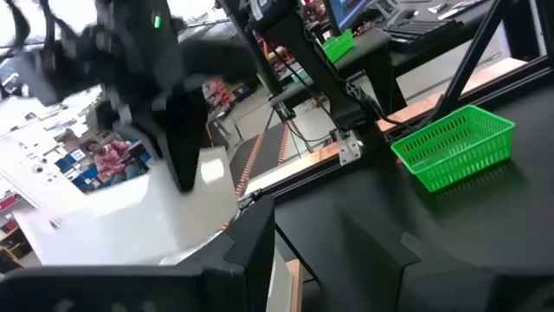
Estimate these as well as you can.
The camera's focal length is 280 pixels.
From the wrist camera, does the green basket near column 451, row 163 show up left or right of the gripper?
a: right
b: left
a
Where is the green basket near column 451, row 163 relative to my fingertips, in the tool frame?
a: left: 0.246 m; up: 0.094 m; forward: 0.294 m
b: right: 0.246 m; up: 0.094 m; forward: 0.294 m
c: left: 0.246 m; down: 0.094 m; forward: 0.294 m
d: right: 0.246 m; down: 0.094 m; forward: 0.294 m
d
